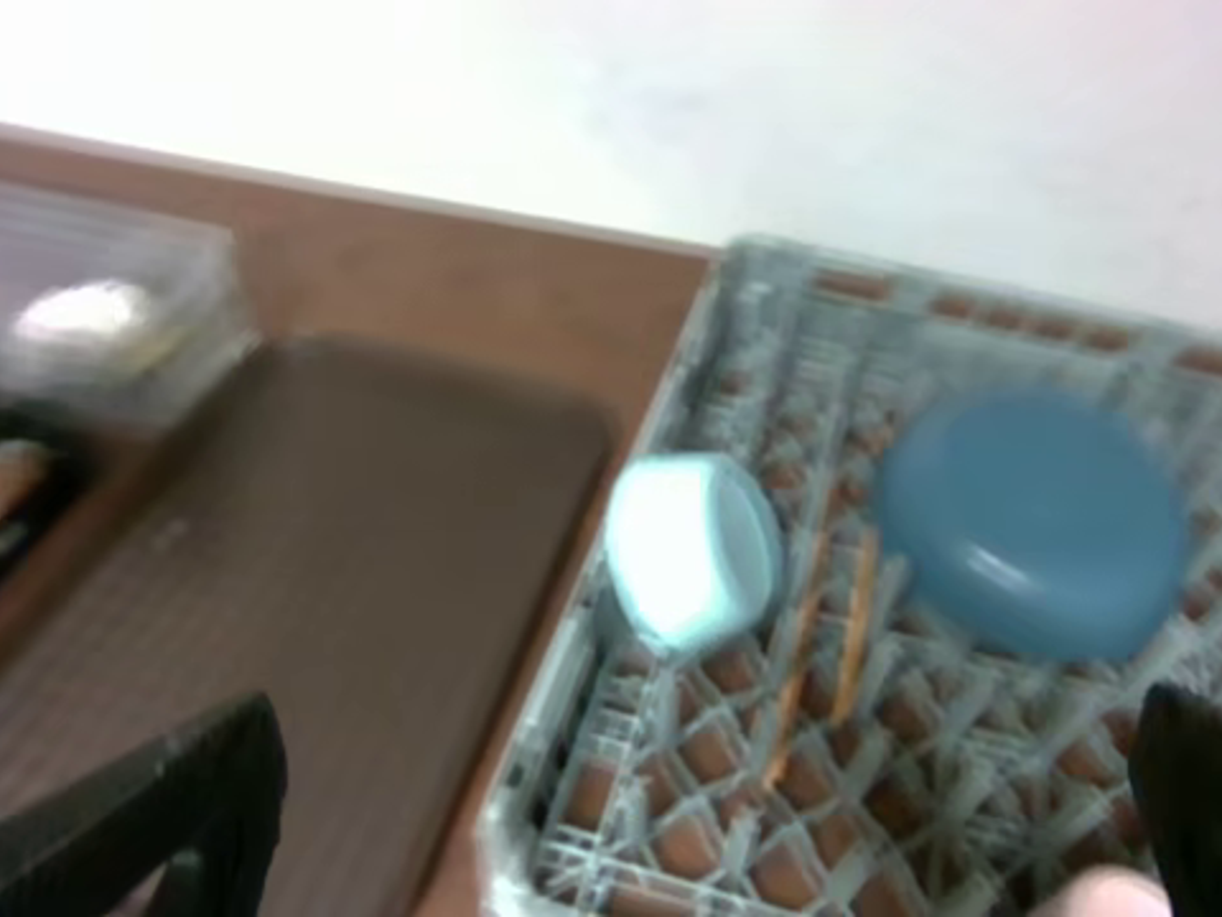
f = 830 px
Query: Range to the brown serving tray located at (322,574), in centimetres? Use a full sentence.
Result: In this image, the depth of the brown serving tray located at (322,574) is roughly 53.9 centimetres.
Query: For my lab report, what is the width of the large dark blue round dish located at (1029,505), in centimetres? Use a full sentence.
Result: The breadth of the large dark blue round dish located at (1029,505) is about 17.9 centimetres.
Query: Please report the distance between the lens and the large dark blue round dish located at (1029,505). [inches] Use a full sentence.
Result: The large dark blue round dish located at (1029,505) appears at a camera distance of 19.0 inches.
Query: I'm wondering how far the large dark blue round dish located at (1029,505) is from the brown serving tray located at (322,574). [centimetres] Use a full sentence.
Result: Measured in 3D, the distance from the brown serving tray located at (322,574) to the large dark blue round dish located at (1029,505) is 44.8 centimetres.
